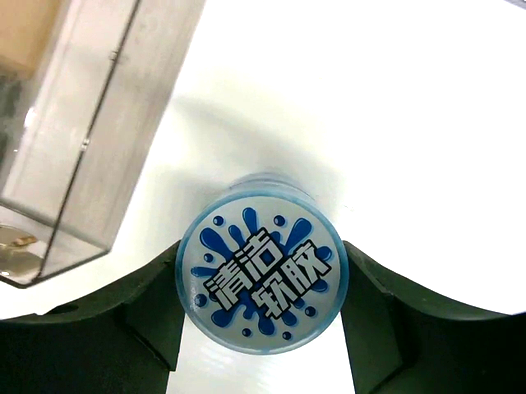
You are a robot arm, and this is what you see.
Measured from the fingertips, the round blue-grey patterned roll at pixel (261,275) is 41 millimeters away.
